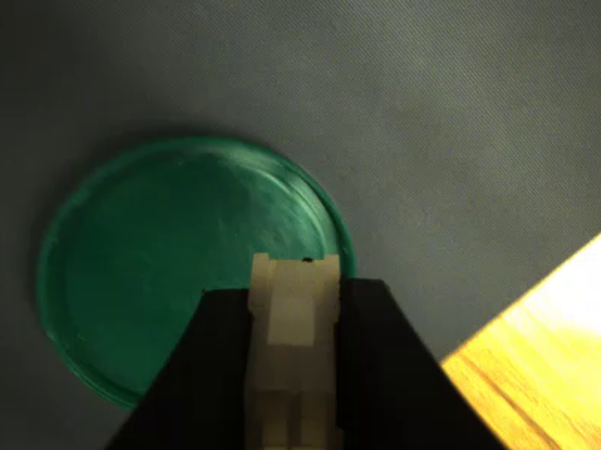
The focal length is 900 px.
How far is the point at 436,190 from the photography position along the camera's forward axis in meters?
0.220

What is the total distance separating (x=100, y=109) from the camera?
20.4 cm

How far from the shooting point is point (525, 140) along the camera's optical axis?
219 mm

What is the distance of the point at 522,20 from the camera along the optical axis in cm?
20.9

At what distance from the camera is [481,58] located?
212mm

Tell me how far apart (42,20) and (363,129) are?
77 mm

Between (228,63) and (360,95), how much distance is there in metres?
0.032

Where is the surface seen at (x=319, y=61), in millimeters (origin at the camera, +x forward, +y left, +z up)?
(207, -4, 38)

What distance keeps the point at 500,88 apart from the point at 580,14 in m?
0.024

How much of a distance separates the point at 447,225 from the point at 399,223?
0.012 meters

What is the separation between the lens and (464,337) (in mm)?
240

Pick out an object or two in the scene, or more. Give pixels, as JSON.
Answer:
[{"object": "green lid", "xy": [146, 266]}, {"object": "white terminal", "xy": [293, 363]}]

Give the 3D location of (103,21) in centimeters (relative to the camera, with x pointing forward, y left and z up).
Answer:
(19.8, 4.3, 4.5)

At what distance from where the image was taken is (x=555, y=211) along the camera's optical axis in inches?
8.87

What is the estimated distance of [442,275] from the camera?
0.749 ft
